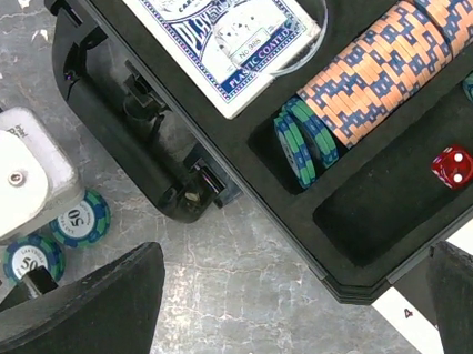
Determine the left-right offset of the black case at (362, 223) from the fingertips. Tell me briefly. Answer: My estimate is 3.7 cm to the right.
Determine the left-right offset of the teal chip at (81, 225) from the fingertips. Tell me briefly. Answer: My estimate is 14.3 cm to the left.
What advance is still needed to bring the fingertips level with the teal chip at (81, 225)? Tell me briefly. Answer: Still 10.4 cm.
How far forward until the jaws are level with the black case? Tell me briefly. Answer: That'd be 7.8 cm.
